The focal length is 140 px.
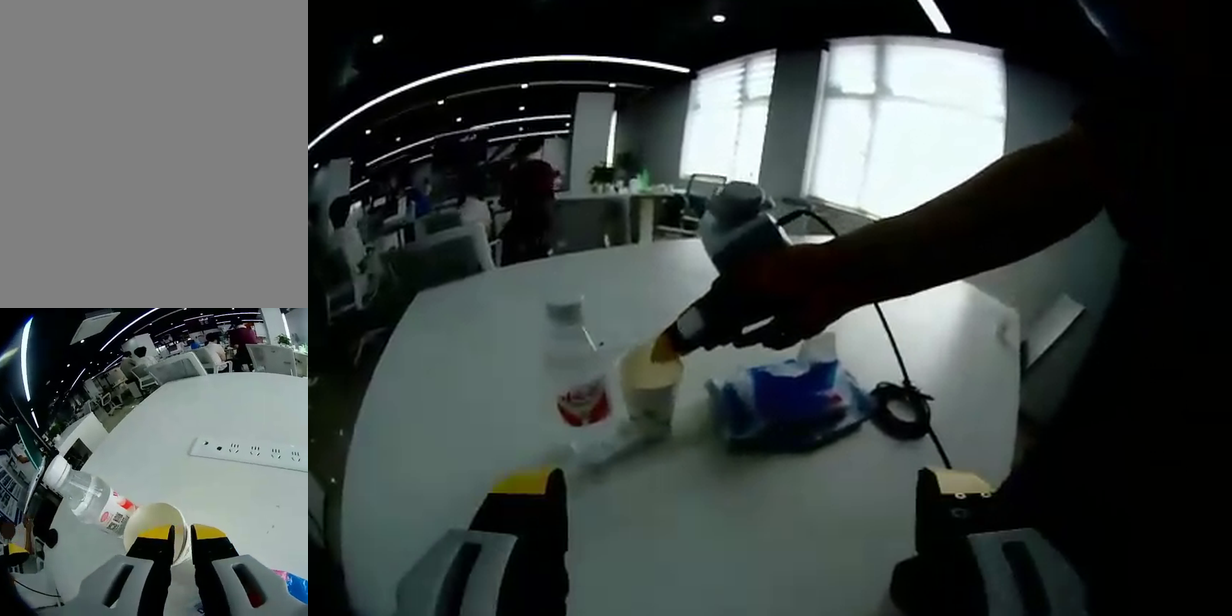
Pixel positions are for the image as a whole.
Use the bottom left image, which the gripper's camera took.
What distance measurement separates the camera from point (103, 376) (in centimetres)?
398.0

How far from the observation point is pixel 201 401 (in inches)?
17.27

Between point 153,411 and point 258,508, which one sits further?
point 153,411

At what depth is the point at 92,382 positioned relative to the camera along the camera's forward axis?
13.116 feet

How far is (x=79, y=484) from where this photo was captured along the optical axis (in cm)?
13.0

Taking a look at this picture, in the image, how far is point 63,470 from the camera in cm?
11.6

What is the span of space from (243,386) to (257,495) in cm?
48.2

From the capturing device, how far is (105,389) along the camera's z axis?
412.3 cm

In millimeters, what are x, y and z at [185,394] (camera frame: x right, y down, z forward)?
(132, -307, 545)

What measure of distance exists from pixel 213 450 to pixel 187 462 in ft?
0.205

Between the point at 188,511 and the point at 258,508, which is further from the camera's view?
the point at 188,511

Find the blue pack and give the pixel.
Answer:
[302,588]

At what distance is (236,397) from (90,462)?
61.3 centimetres

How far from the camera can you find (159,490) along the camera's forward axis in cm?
27.2

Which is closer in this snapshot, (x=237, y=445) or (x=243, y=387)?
(x=237, y=445)

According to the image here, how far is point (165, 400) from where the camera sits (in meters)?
0.592

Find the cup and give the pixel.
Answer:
(154, 523)

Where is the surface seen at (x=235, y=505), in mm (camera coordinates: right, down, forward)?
(124, 69, 177)

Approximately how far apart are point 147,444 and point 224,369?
2.023 meters
